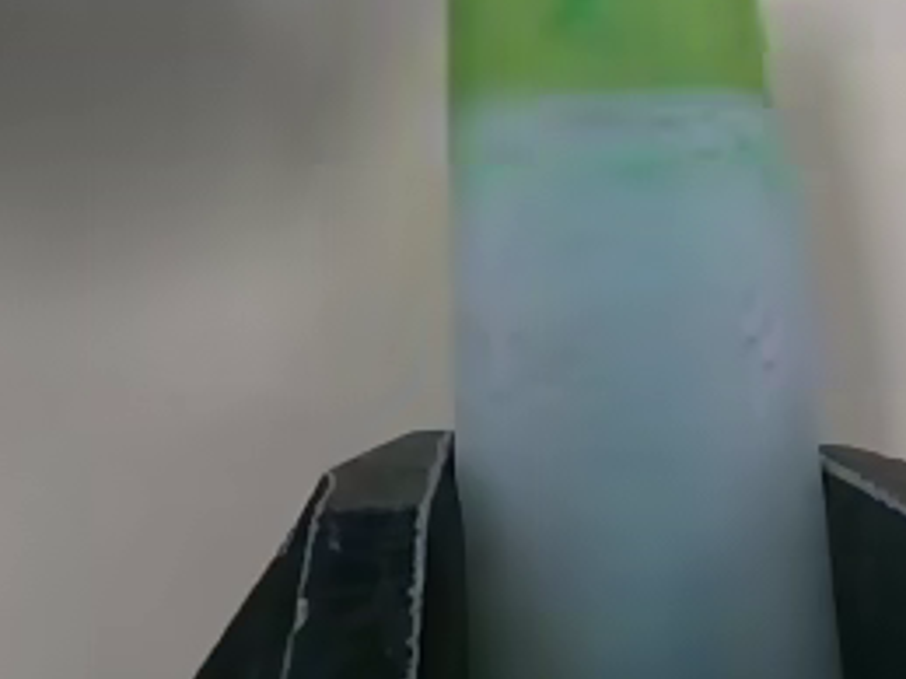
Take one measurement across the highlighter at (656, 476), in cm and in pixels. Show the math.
True span ≈ 2.3 cm
Endpoints: (456, 481), (820, 472)
Apparent span = √((820 - 456)² + (481 - 472)²) = 364 px
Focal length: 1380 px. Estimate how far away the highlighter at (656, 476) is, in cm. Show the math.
Depth = focal length × true span / apparent span = 1380 × 2.3 / 364 = 8.7 cm
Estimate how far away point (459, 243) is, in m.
0.096
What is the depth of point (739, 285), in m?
0.090
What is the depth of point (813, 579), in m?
0.083
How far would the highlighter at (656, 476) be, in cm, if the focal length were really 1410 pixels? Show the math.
Depth = focal length × true span / apparent span = 1410 × 2.3 / 364 = 8.9 cm
